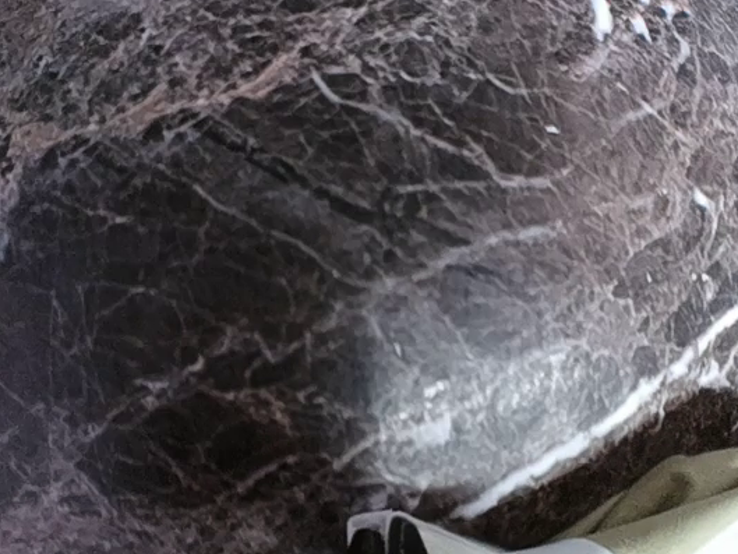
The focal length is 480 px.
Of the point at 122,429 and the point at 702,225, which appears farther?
the point at 702,225

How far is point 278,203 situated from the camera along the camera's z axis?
8.0 centimetres

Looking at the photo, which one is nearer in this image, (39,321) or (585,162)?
(39,321)

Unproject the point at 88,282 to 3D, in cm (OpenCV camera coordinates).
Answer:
(-4.9, 0.1, 7.4)

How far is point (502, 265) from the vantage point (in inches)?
3.66

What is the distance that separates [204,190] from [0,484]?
0.07 m

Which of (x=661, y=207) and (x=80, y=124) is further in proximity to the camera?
(x=661, y=207)

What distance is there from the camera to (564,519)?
0.11 metres

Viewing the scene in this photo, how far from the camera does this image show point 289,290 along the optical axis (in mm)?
83

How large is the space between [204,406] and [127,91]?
0.06 metres

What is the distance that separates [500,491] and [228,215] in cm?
8.5

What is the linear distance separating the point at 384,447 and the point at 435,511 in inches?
0.90

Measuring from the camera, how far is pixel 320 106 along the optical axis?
80 mm

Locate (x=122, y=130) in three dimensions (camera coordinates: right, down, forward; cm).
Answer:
(-4.2, -2.5, 7.2)

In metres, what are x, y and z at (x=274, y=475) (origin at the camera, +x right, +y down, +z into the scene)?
(-0.019, 0.039, 0.087)

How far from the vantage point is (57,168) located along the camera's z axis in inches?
2.73

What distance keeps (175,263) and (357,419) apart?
0.147 ft

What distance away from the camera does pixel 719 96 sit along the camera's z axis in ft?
0.34

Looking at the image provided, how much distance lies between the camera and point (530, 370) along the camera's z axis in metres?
0.10

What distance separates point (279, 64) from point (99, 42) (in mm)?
33

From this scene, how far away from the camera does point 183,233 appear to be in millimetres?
77
